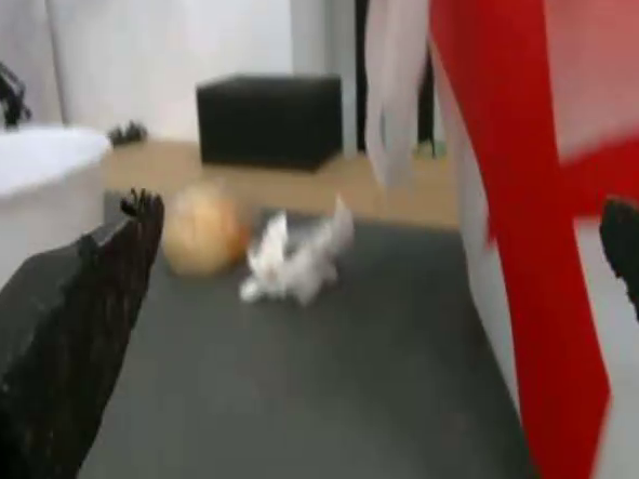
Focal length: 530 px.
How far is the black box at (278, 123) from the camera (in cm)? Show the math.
Real span ≈ 21.7 cm
Endpoints: (199, 123), (341, 123)
Span in pixels = 341 − 199 = 142 px
Depth = focal length × real span ÷ span in pixels = 530 × 21.7 ÷ 142 = 81.0 cm
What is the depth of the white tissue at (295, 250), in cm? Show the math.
Real span ≈ 8.0 cm
Endpoints: (249, 249), (341, 252)
Span in pixels = √((341 − 249)² + (252 − 249)²) = 92 px
Depth = focal length × real span ÷ span in pixels = 530 × 8.0 ÷ 92 = 46.1 cm
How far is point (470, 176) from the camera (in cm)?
25.8
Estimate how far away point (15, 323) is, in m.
0.077
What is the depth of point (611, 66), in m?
0.173
